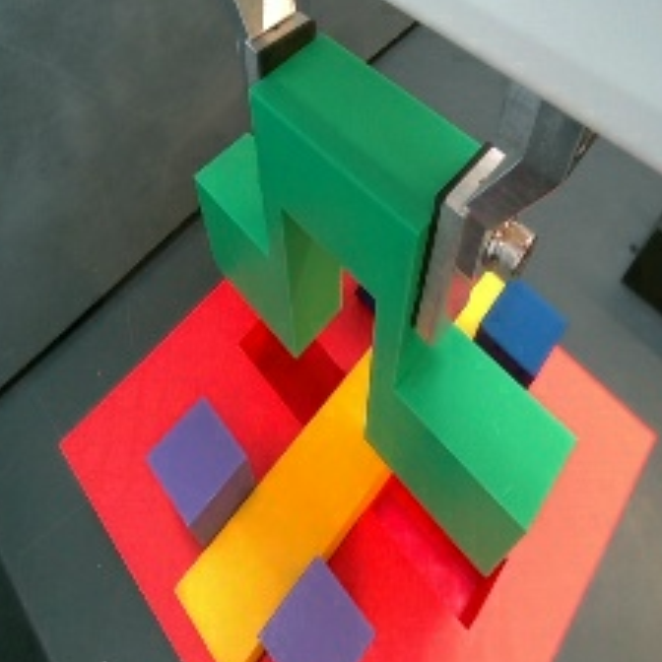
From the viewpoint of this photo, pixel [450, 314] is thirteen centimetres away.
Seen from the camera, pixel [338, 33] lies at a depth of forty-three centimetres.
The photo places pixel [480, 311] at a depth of twenty-five centimetres.
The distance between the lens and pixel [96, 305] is thirty-four centimetres.
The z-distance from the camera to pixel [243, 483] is twenty centimetres.
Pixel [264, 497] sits twenty-one centimetres from the camera.
